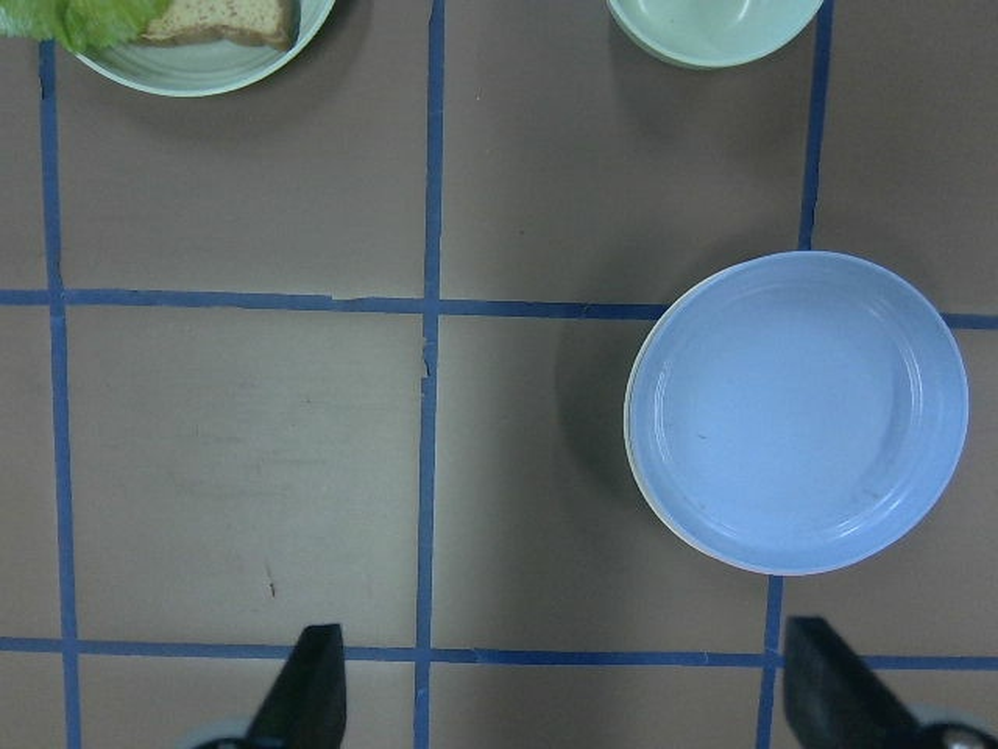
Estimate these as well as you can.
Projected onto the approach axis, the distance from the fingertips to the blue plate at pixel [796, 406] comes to 32 cm.
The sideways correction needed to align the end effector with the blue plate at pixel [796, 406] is 18 cm right.
